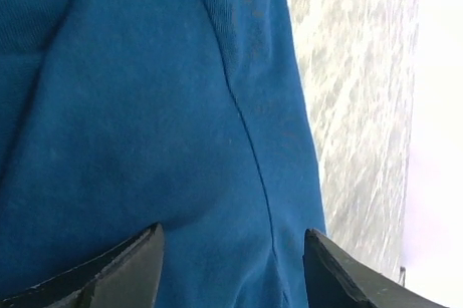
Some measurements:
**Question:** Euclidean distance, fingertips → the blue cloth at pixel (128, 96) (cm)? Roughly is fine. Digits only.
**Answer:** 6

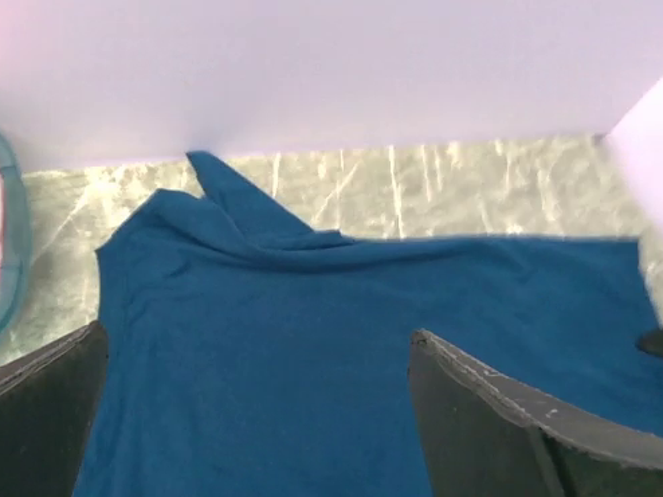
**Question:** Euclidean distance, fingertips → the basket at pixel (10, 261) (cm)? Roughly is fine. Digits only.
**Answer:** 33

